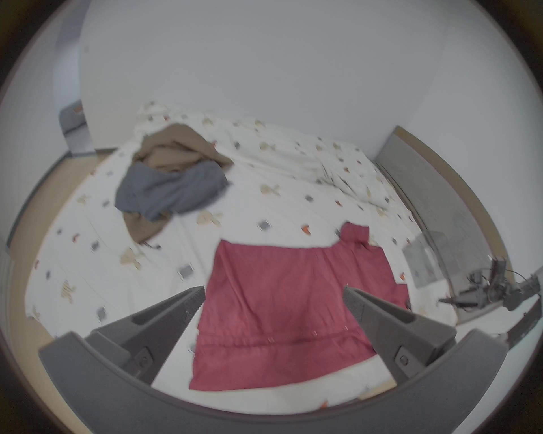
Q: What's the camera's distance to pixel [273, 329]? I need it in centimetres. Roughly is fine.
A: Somewhere near 28 centimetres.
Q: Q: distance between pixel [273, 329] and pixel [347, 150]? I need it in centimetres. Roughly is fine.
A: Roughly 118 centimetres in a straight line.
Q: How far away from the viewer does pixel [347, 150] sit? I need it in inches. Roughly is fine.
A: 39 inches, roughly.
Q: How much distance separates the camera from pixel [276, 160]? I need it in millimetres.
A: Roughly 673 millimetres.
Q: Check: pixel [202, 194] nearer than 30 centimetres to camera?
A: Nope.
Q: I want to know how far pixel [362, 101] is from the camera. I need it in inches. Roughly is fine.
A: That's 31 inches.
